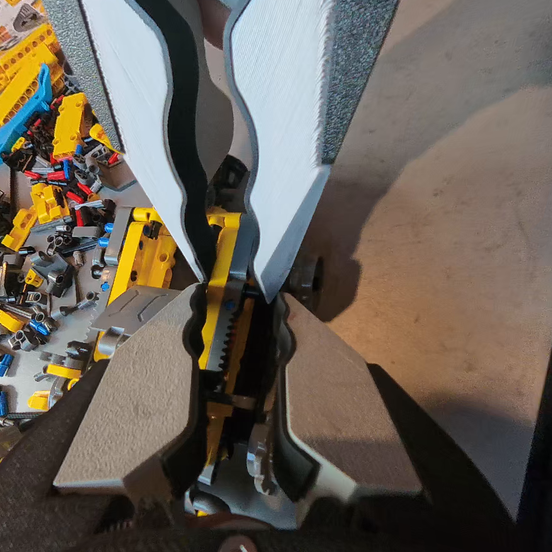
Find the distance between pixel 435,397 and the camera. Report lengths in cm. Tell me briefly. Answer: The depth is 16.1 cm.
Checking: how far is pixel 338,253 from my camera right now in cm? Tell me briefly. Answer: It's roughly 19.8 cm from the lens.
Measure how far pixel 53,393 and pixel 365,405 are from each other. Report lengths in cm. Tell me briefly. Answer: It comes to 13.4 cm.
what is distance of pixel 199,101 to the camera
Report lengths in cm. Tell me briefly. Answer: 12.9 cm.
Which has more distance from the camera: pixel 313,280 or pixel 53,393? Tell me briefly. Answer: Pixel 313,280 sits farther back.
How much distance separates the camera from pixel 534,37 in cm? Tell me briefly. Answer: It's roughly 22.7 cm from the lens.
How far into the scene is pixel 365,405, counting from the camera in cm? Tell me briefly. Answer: Somewhere near 7.8 cm.
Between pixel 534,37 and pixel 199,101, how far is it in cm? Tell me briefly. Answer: The distance is about 20.9 cm.
